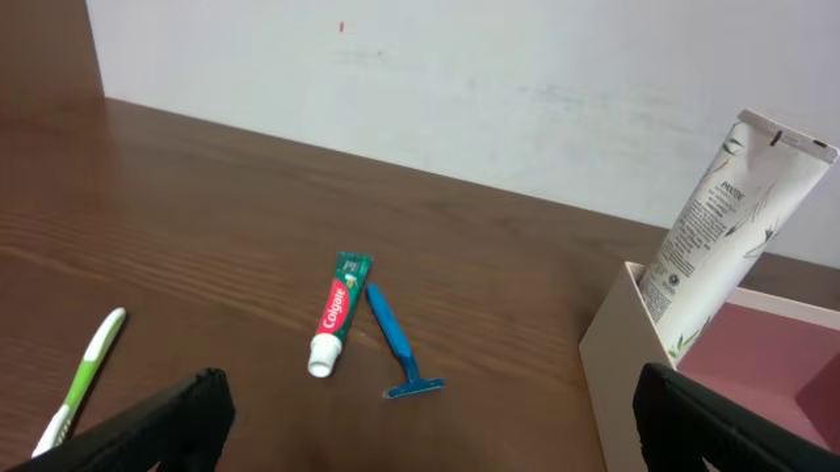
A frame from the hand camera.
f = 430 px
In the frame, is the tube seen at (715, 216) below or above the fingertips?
above
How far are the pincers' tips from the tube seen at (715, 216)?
23.2 centimetres
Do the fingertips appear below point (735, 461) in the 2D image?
no
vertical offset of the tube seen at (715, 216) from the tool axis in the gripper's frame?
down 2.5 centimetres
